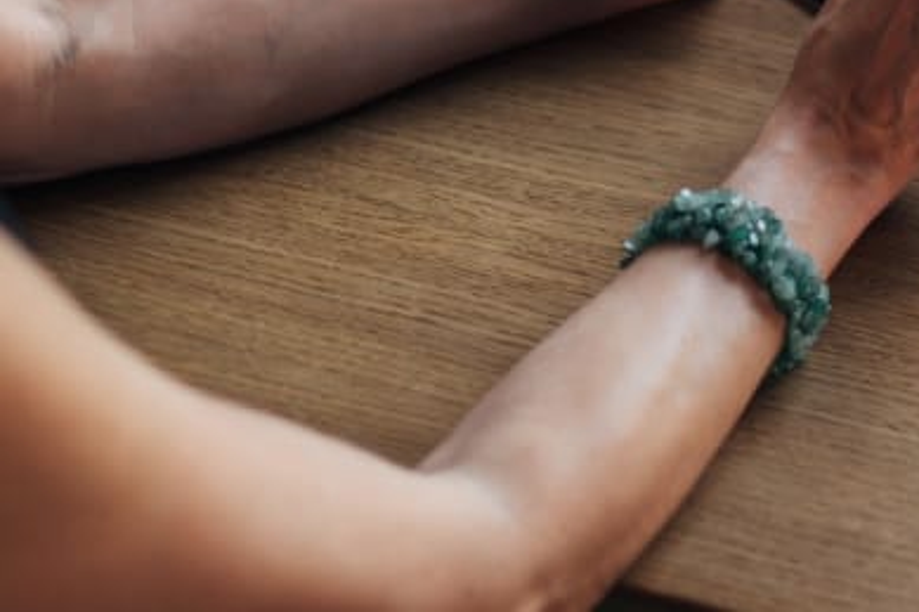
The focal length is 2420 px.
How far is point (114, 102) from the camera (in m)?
0.949
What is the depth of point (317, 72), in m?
0.983
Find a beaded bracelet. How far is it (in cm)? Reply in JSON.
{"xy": [750, 254], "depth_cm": 89.6}
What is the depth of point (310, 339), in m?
0.914
